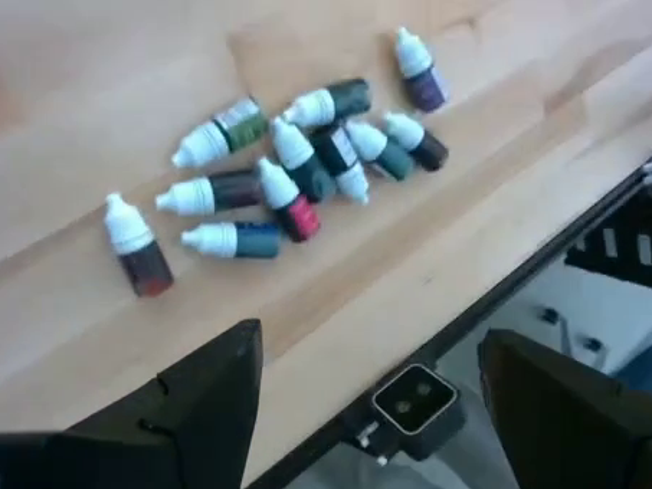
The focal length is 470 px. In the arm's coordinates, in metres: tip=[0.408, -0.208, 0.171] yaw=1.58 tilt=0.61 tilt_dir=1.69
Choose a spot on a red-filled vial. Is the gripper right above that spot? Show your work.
Red-filled vial: pixel (136, 248)
Going straight down, the gripper lands at: (186, 233)
Gap right in the image ≈ -0.024 m
Gap up in the image ≈ -0.003 m
Image right, in the arm's axes = (cos(yaw), sin(yaw)) = (cos(1.58), sin(1.58)) = (-0.009, 1.000)
Image up, in the arm's axes = (-sin(yaw), cos(yaw)) = (-1.000, -0.009)
Move = gap right · image right + gap up · image up = -0.024 · (-0.009, 1.000) + (-0.003) · (-1.000, -0.009) = (0.003, -0.024) m
Goal = tip + move = (0.408, -0.208) + (0.003, -0.024) = (0.411, -0.232) m
Length of the move = √(0.003² + (-0.024)²) = 0.024 m
Lined up (within 0.02 m)? 0.024 ≥ 0.02, so no
